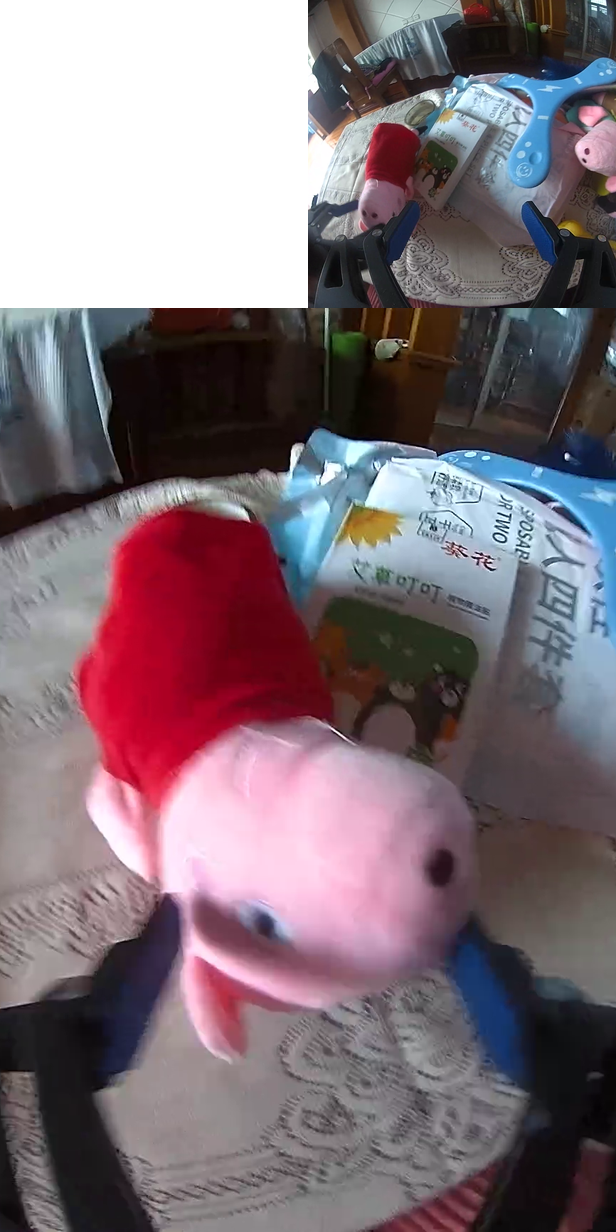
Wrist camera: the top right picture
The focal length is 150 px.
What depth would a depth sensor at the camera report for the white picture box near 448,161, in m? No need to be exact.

0.23m.

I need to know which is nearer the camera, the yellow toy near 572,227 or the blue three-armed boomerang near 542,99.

The yellow toy.

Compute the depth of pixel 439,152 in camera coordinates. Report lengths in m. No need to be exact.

0.25m.

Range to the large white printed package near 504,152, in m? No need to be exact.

0.21m.

